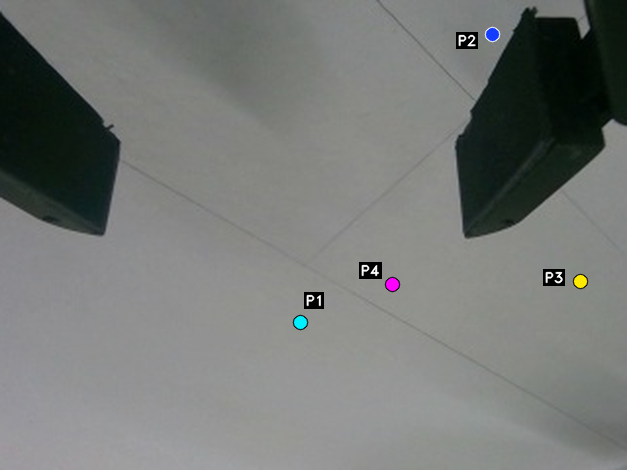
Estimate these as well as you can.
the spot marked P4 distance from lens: 0.194 metres
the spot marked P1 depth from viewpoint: 0.211 metres
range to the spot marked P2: 0.125 metres
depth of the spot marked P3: 0.193 metres
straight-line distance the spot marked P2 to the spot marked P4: 0.109 metres
